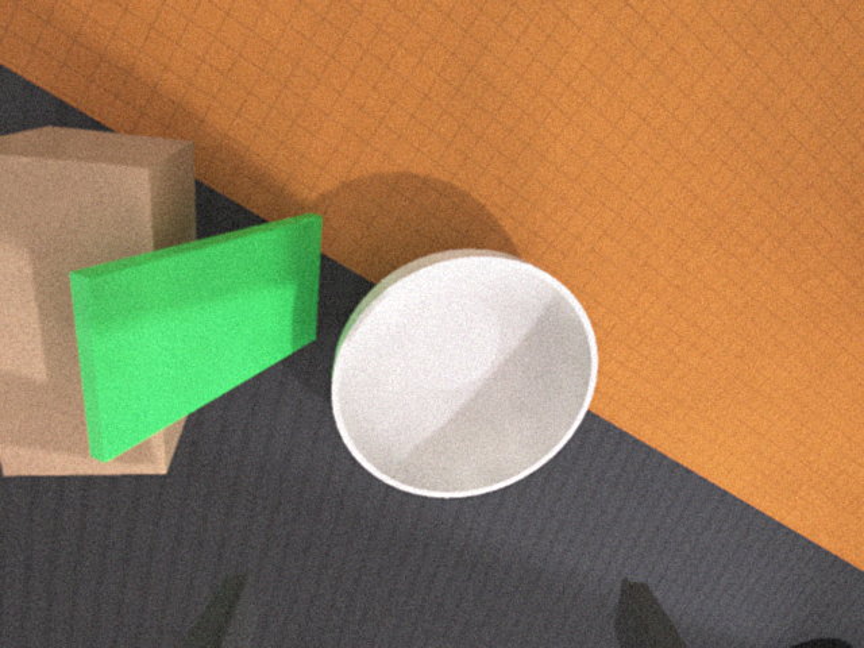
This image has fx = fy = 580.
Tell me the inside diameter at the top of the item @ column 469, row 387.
approx. 9.0 cm
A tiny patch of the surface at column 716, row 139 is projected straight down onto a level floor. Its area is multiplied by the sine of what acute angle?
approx. 90°
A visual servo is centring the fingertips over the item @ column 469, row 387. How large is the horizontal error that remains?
approx. 3.0 cm
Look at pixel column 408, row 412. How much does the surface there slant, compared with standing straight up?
approx. 49°
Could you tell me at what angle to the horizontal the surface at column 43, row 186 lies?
approx. 0°
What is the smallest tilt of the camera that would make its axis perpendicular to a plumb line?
approx. 64°
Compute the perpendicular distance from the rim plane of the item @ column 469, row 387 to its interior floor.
approx. 3.7 cm
